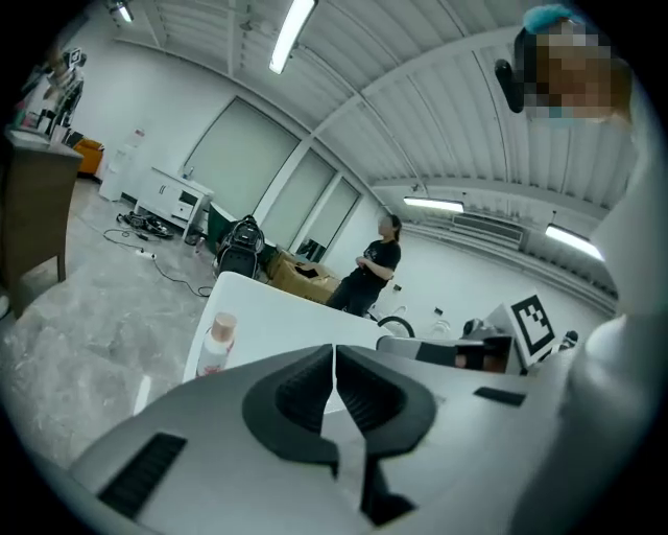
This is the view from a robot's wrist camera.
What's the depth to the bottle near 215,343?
~17.9 cm
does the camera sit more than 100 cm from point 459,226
yep
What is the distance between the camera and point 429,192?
~268.2 cm
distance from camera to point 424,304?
~325.2 cm
